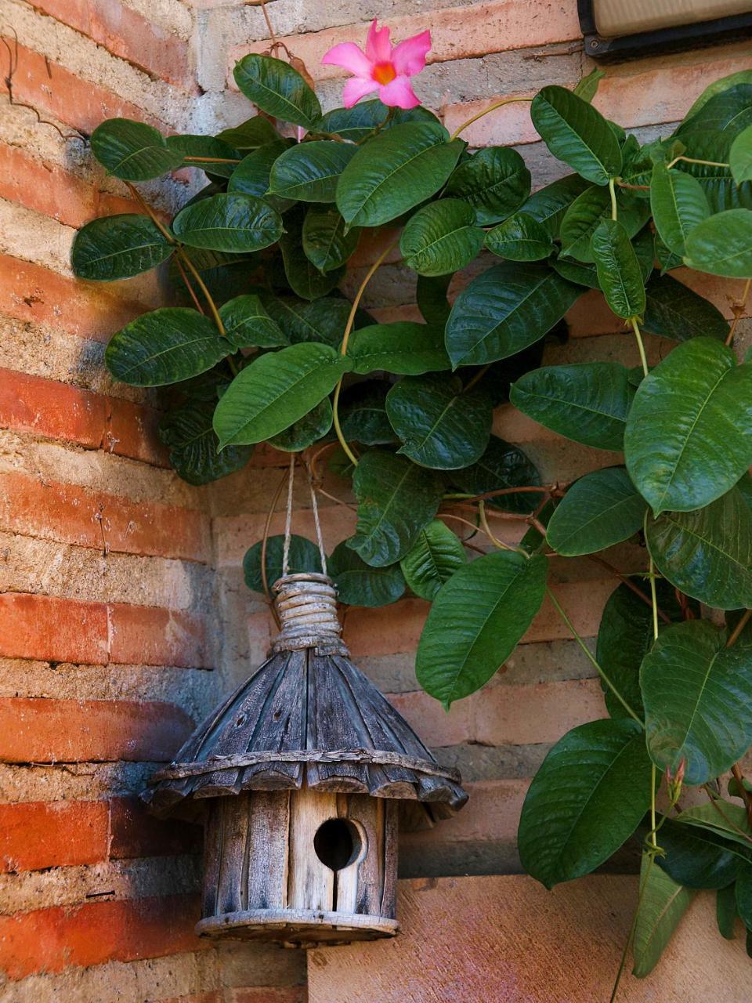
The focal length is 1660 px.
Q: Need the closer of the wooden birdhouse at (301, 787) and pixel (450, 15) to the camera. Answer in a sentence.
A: Pretty sure it's the wooden birdhouse at (301, 787).
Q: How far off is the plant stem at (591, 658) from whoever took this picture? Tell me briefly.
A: 1045 mm from the camera.
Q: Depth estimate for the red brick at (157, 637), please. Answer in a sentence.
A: I'd say 1158 mm.
